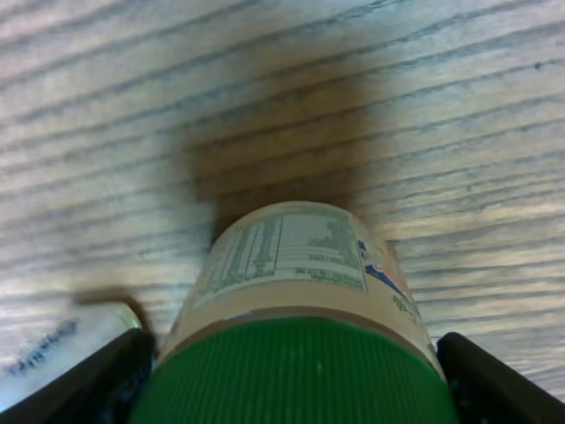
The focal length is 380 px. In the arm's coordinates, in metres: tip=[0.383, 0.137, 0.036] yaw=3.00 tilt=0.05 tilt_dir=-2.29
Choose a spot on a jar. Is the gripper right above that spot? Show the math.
Jar: pixel (284, 265)
Where the gripper would land: (301, 264)
Offset right in the picture ≈ -0.004 m
Offset up in the picture ≈ 0.027 m
Picture right, in the arm's axes = (cos(yaw), sin(yaw)) = (cos(3.00), sin(3.00)) = (-0.990, 0.141)
Picture up, in the arm's axes = (-sin(yaw), cos(yaw)) = (-0.141, -0.990)
Move = offset right × picture right + offset up × picture up = -0.004 × (-0.990, 0.141) + 0.027 × (-0.141, -0.990) = (0.000, -0.027) m
Goal = tip + move = (0.383, 0.137) + (0.000, -0.027) = (0.383, 0.110) m
Length of the move = √(0.000² + (-0.027)²) = 0.027 m
Lined up (within 0.02 m)? 0.027 ≥ 0.02, so no
